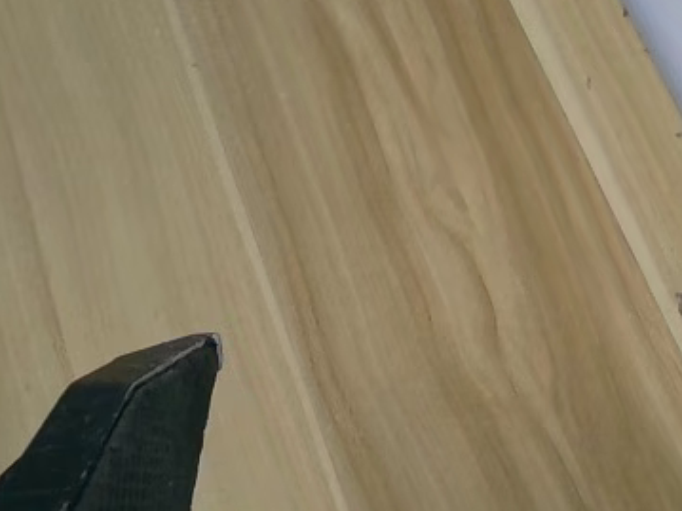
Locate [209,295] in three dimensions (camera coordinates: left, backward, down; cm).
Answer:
(4.4, -25.7, 1.4)

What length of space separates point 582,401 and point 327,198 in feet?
0.37

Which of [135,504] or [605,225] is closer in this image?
[135,504]

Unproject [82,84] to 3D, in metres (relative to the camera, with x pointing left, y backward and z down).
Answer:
(0.095, -0.287, -0.063)

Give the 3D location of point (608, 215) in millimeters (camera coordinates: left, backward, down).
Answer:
(-99, -268, -15)

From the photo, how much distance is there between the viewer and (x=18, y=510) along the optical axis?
64 mm

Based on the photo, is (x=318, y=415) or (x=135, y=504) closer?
(x=135, y=504)

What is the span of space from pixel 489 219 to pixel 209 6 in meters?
0.14

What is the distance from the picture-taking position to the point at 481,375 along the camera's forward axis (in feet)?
0.81

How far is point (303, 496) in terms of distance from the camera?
0.763ft

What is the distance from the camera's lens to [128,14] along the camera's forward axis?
297 millimetres

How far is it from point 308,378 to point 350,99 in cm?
10.7

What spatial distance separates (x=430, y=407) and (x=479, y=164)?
9.2 centimetres

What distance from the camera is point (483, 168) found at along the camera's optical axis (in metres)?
0.27

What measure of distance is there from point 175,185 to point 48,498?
215mm

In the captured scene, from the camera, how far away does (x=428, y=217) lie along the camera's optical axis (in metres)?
0.27

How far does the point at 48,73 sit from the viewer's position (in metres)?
0.29

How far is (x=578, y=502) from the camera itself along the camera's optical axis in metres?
0.23

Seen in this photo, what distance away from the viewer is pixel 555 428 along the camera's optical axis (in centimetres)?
24.0

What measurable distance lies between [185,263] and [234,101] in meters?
0.07
